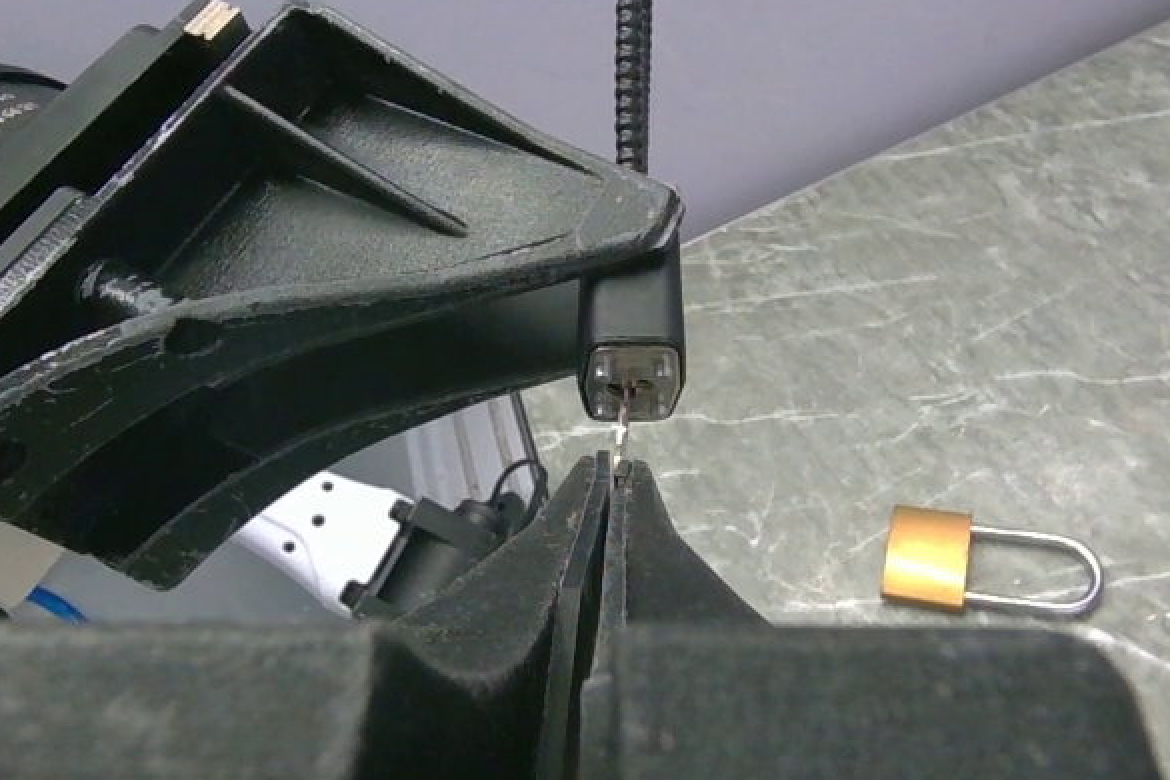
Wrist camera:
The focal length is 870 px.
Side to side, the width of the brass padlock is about 47 millimeters.
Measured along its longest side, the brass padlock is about 114 millimeters.
